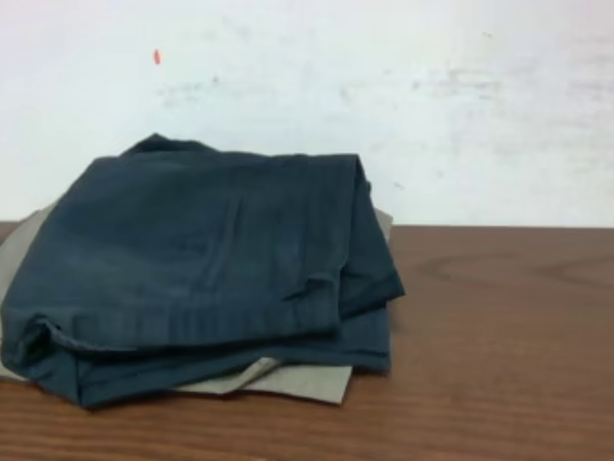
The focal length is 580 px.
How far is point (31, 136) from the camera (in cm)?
59.4
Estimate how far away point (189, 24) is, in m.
0.530
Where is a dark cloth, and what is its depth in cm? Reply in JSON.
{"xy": [207, 264], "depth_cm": 41.4}
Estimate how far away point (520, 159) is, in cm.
57.8
